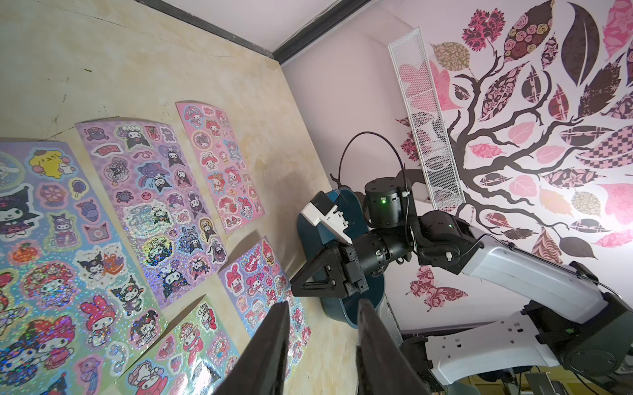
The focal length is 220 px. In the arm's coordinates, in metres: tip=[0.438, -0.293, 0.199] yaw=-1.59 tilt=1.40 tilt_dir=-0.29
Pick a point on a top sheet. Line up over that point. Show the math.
Top sheet: at (143, 170)
Going straight down, the gripper lands at: (113, 360)
Error right in the picture: about -0.059 m, ignoring height (the point only appears right of the landing spot because of the viewpoint)
Error up in the picture: about 0.137 m
Picture right, in the arm's axes = (cos(yaw), sin(yaw)) = (cos(-1.59), sin(-1.59)) = (-0.019, -1.000)
Picture up, in the arm's axes = (-sin(yaw), cos(yaw)) = (1.000, -0.019)
Move = error right * picture right + error up * picture up = -0.059 * (-0.019, -1.000) + 0.137 * (1.000, -0.019) = (0.138, 0.056) m
New position = tip + move = (0.438, -0.293) + (0.138, 0.056) = (0.576, -0.237) m
Length of the move = sqrt(0.138^2 + 0.056^2) = 0.149 m
Lined up to begin with (within 0.02 m)? 0.149 >= 0.02, so no
